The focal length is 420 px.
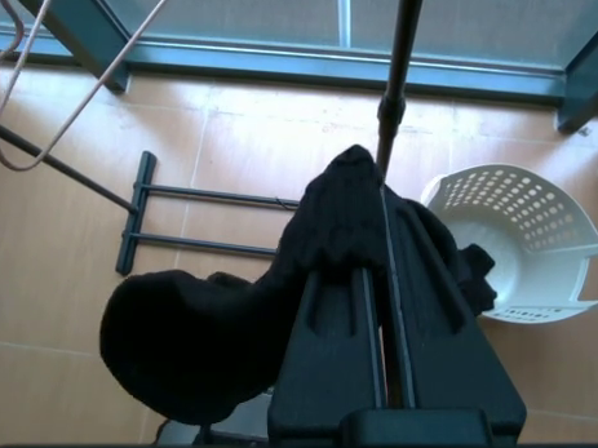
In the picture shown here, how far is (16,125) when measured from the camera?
151.1cm

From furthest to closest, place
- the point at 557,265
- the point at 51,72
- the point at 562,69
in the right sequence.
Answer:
the point at 51,72 > the point at 562,69 > the point at 557,265

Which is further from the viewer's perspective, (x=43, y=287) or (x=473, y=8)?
(x=43, y=287)

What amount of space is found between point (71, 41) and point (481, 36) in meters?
1.18

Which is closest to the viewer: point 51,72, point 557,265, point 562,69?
point 557,265

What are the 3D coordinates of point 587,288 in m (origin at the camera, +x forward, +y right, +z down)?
(1.150, 0.843, 0.190)

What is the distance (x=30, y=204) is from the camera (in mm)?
1436

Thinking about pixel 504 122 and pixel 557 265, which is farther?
pixel 504 122

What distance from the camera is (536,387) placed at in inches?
44.21

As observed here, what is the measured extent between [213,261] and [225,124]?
0.46 metres

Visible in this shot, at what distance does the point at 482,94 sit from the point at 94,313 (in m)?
1.38

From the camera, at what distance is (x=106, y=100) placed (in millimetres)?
1495

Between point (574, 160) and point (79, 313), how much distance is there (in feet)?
5.27

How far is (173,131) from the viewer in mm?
1435

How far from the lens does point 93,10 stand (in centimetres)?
128.4

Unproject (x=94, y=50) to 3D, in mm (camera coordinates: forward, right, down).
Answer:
(1314, -609, -521)

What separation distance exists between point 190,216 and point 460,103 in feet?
3.10

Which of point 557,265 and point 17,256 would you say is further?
point 17,256

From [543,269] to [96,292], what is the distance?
51.27 inches

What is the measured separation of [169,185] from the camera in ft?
4.57

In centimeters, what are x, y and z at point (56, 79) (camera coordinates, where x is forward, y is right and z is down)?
(153.8, -84.2, -50.6)

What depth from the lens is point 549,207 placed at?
1.00 metres

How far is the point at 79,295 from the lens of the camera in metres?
1.35
